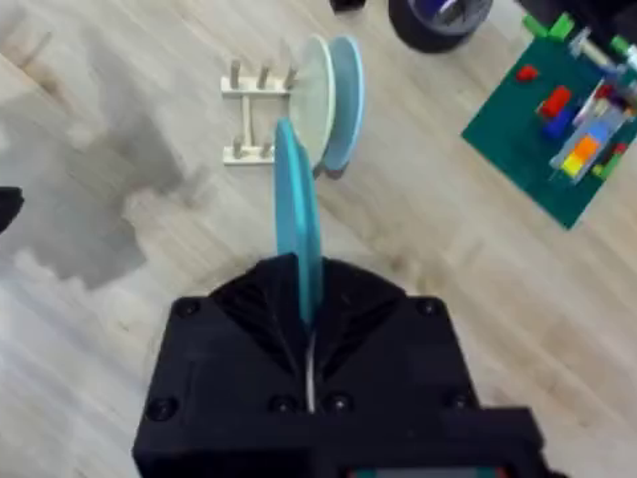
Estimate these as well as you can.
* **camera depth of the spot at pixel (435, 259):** 51.2 cm.
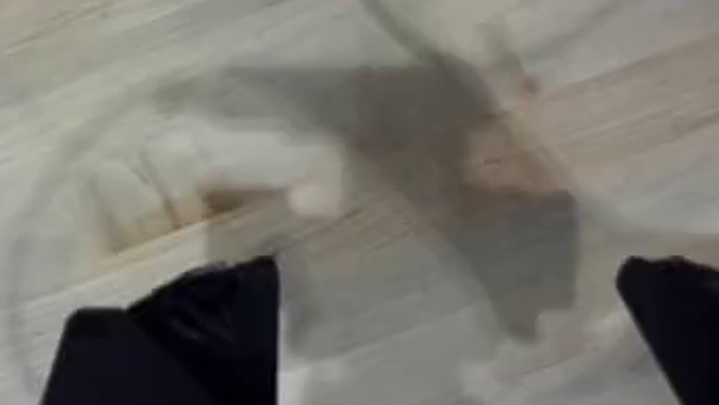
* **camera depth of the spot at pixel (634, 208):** 41.4 cm.
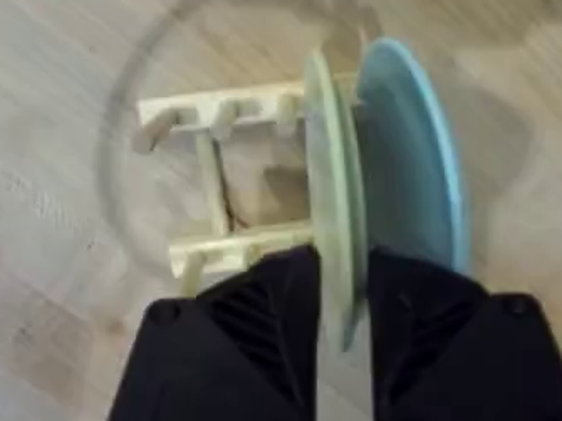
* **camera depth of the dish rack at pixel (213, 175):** 28.9 cm.
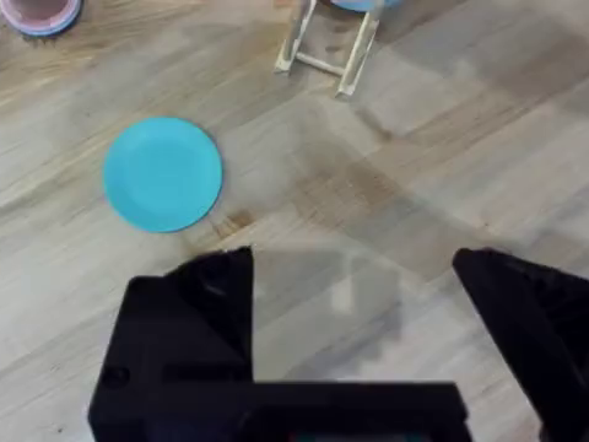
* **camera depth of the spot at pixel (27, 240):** 40.6 cm.
